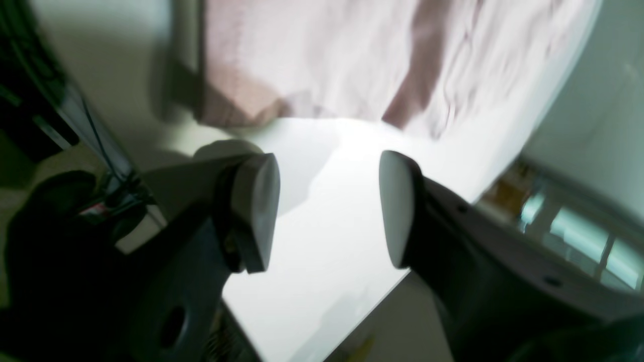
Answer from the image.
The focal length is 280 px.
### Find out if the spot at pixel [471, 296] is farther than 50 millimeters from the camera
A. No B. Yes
B

